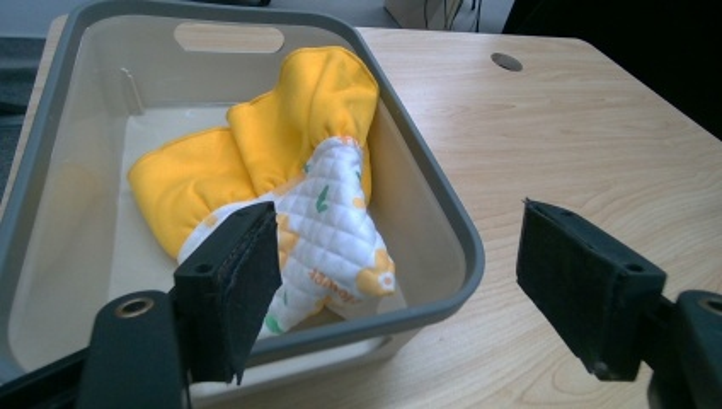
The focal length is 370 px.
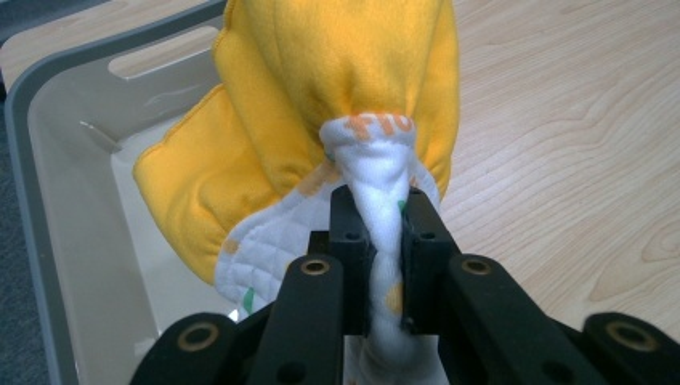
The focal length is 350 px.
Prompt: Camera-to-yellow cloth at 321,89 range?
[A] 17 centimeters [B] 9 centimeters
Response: B

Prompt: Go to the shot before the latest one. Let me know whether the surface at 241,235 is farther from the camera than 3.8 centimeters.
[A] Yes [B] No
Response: A

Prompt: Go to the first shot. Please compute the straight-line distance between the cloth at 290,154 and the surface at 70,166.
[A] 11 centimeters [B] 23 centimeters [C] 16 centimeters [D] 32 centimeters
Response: A

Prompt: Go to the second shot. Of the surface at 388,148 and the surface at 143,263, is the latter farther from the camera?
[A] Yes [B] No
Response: A

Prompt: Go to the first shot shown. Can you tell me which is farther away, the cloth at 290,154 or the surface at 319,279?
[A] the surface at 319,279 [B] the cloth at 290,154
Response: B

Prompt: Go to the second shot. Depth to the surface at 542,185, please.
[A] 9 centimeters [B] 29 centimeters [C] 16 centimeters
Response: B

